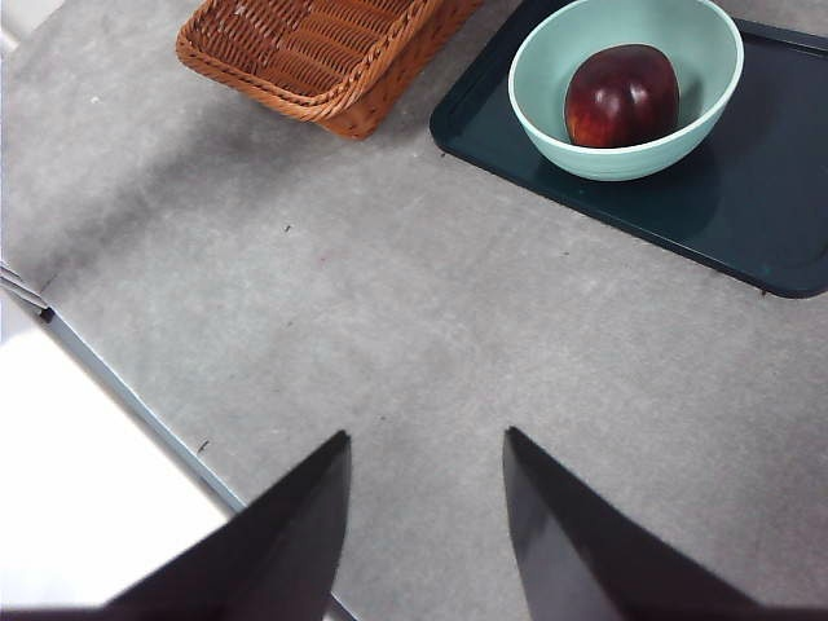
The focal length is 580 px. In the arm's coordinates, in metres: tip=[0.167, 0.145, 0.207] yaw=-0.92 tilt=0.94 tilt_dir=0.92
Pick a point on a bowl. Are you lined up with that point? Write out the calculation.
Bowl: pixel (607, 157)
Going straight down, the gripper lands at: (555, 559)
Error right in the picture ≈ 0.054 m
Error up in the picture ≈ 0.179 m
Picture right, in the arm's axes = (cos(yaw), sin(yaw)) = (cos(-0.92), sin(-0.92)) = (0.606, -0.796)
Picture up, in the arm's axes = (-sin(yaw), cos(yaw)) = (0.796, 0.606)
Move = error right * picture right + error up * picture up = 0.054 * (0.606, -0.796) + 0.179 * (0.796, 0.606) = (0.175, 0.065) m
Goal = tip + move = (0.167, 0.145) + (0.175, 0.065) = (0.342, 0.210) m
Distance to move = sqrt(0.175^2 + 0.065^2) = 0.187 m
Lined up (within 0.02 m)? 0.187 >= 0.02, so no
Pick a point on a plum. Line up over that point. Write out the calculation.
Plum: pixel (621, 97)
Going straight down, the gripper lands at: (555, 559)
Error right in the picture ≈ 0.066 m
Error up in the picture ≈ 0.217 m
Picture right, in the arm's axes = (cos(yaw), sin(yaw)) = (cos(-0.92), sin(-0.92)) = (0.606, -0.796)
Picture up, in the arm's axes = (-sin(yaw), cos(yaw)) = (0.796, 0.606)
Move = error right * picture right + error up * picture up = 0.066 * (0.606, -0.796) + 0.217 * (0.796, 0.606) = (0.213, 0.079) m
Goal = tip + move = (0.167, 0.145) + (0.213, 0.079) = (0.380, 0.224) m
Distance to move = sqrt(0.213^2 + 0.079^2) = 0.227 m
Lined up before moving (within 0.02 m)? 0.227 >= 0.02, so no
